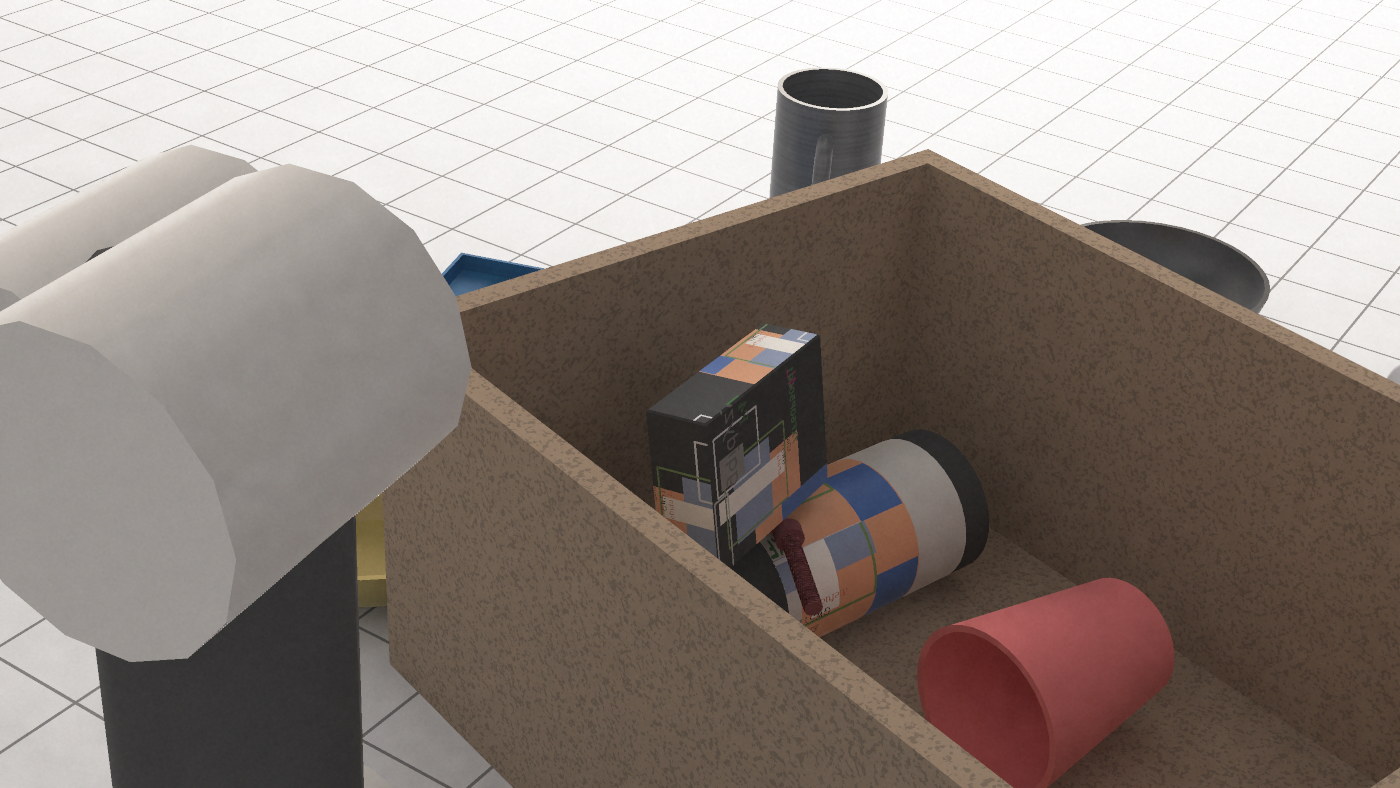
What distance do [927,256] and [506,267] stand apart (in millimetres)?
308

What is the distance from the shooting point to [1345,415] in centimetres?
75.9

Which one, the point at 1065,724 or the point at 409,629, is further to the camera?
the point at 409,629

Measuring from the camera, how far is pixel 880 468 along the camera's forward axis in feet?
2.825

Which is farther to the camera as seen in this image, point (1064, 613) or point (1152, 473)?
point (1152, 473)

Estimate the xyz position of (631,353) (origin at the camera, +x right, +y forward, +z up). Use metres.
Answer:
(-0.029, 0.833, 0.017)

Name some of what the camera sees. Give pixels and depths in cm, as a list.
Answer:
- box [741,441]: 76.5 cm
- cup [1068,667]: 75.3 cm

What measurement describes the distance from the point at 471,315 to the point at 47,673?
24.6 cm

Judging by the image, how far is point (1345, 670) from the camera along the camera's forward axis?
797 millimetres

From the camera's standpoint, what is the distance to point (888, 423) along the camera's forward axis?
3.195ft

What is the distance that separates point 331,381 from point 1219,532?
51.4 centimetres

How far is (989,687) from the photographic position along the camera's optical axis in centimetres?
81.2

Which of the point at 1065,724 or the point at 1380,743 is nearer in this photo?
the point at 1065,724

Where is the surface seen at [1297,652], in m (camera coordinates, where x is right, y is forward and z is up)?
(0.251, 0.814, -0.108)

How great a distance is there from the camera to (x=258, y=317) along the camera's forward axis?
0.409m

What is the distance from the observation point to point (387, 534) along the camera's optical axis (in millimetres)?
802

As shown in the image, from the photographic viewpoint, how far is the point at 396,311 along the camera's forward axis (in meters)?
0.438

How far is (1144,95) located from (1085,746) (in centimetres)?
78.6
